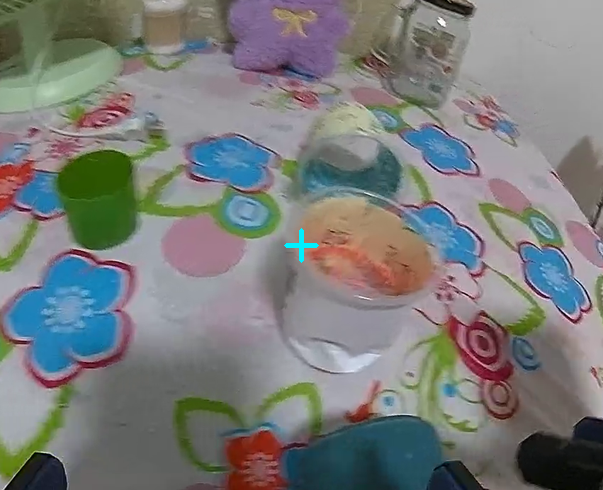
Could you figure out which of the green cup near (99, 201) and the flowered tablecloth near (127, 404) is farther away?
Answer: The green cup.
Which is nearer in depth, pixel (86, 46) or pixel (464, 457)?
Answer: Pixel (464, 457).
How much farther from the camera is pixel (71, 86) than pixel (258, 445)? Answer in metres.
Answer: 0.201 meters.
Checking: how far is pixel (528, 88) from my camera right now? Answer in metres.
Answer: 0.656 meters.
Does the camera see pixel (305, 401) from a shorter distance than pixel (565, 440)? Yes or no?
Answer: No.
